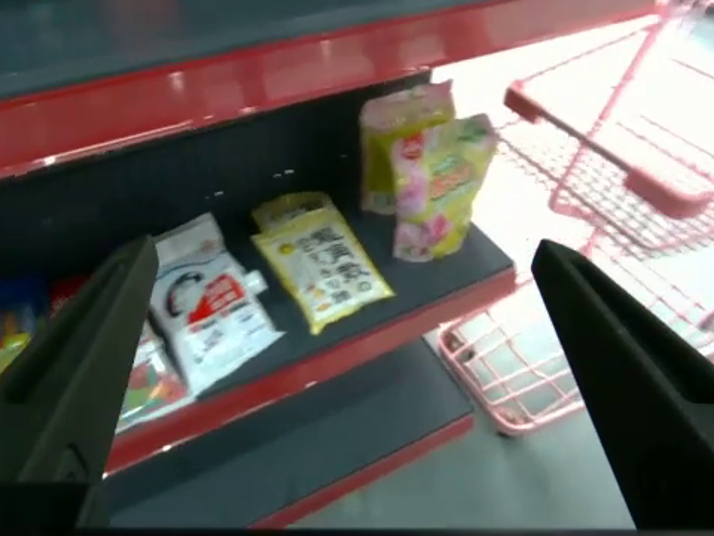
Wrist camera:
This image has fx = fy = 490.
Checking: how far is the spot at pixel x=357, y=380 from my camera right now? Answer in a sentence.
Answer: It's 103.8 cm away.
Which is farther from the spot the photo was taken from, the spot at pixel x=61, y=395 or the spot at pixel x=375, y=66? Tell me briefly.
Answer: The spot at pixel x=375, y=66.
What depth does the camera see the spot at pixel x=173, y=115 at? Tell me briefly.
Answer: 30.0 cm.
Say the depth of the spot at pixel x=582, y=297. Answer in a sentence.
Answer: The depth is 10.9 cm.
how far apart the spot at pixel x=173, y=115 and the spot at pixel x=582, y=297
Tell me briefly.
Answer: Somewhere around 27.2 cm.
